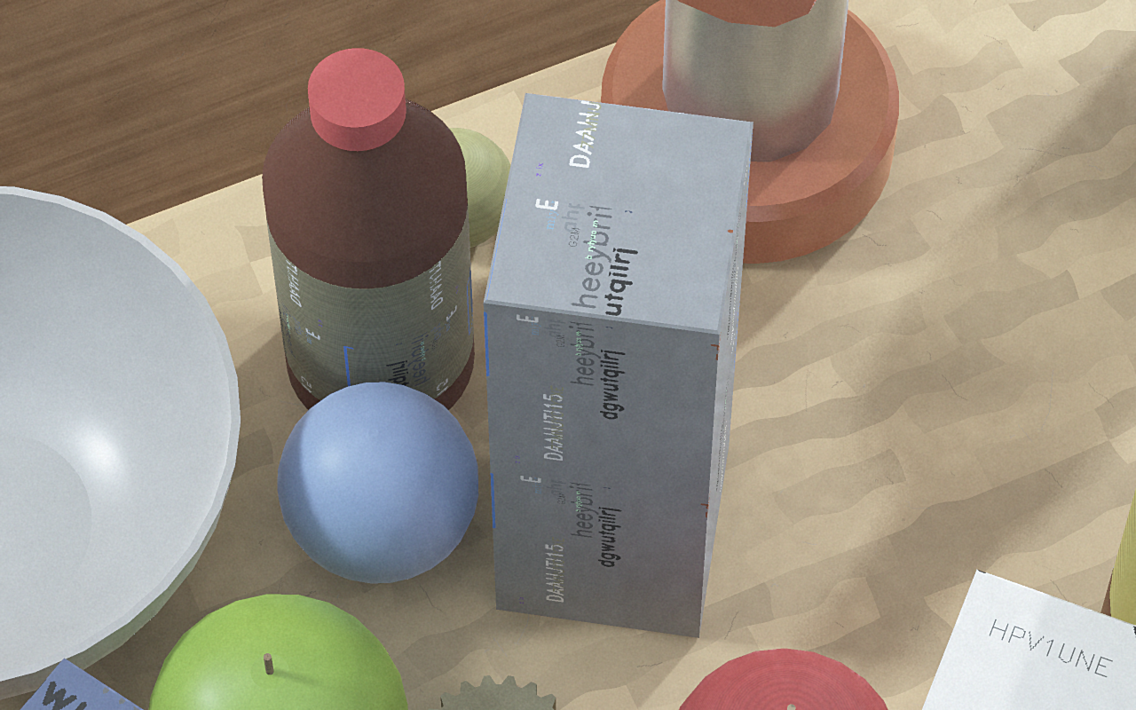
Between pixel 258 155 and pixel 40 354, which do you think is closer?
pixel 40 354

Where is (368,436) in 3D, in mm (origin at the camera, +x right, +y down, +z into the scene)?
(-64, 26, 1156)

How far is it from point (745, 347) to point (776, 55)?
0.370 feet

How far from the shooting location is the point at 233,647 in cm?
110.9

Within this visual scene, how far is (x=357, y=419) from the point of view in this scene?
3.808ft

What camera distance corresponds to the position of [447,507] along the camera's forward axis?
1.164 meters

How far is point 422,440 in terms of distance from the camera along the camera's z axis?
3.805ft

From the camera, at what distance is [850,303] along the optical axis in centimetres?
126.1

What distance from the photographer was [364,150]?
43.87 inches

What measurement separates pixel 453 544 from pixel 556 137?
0.177 meters

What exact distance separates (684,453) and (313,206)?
5.75 inches

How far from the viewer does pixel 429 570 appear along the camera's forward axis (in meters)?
1.207

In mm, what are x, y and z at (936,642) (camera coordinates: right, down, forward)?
(123, 96, 1192)

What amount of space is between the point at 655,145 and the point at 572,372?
0.233 feet

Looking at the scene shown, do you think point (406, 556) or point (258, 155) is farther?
point (258, 155)

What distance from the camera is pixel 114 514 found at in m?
1.211

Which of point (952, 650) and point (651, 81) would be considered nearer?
point (952, 650)
